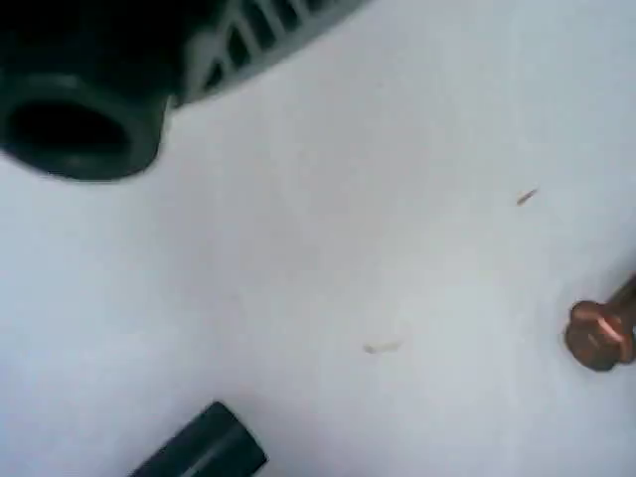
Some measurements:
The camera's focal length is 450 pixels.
Where along the depth axis is pixel x=377, y=461, counting from the camera, in inches? 8.7 inches.
Give an estimate of the distance between pixel x=377, y=461 and pixel x=580, y=281. (Unit: inches) 5.0 inches.
Judge whether pixel x=561, y=314 lies more than 20 inches away from the camera. (yes/no) No.
Is pixel x=580, y=281 more than 10 inches from where the picture was taken? (yes/no) No.
